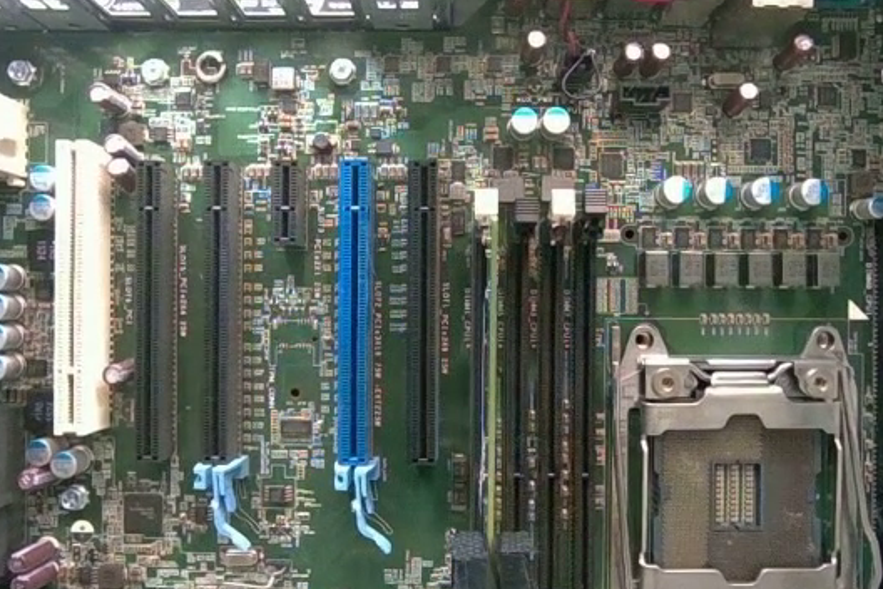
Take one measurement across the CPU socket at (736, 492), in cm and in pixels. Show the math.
Physical size: about 7.8 cm
Opposite edges: (611, 492), (862, 492)
Size in the image = 862 - 611 = 251 px
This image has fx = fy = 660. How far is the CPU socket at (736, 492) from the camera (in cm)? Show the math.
Distance = focal length * physical size / size in the image = 660 * 7.8 / 251 = 20.5 cm
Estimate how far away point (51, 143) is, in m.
0.206
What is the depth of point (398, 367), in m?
0.206
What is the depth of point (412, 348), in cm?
20.2
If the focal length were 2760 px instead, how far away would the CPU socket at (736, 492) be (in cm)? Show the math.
Distance = focal length * physical size / size in the image = 2760 * 7.8 / 251 = 85.8 cm
